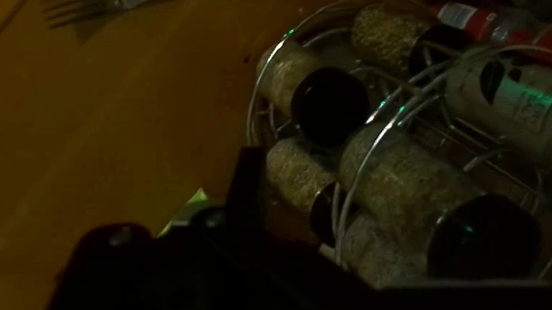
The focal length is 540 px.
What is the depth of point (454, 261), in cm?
19.6
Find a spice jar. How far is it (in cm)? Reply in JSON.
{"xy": [312, 90], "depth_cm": 29.2}
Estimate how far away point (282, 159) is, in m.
0.345
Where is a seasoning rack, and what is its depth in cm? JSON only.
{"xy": [413, 113], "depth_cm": 26.9}
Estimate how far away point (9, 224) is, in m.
0.355
